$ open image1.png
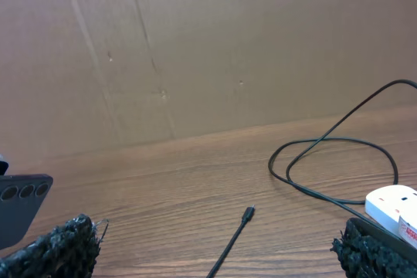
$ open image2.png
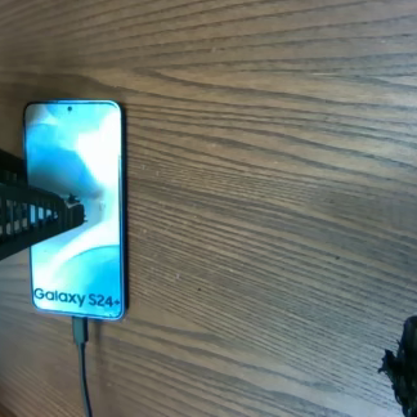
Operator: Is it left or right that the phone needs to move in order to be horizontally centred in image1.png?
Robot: right
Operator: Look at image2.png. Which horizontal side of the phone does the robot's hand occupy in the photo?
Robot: right
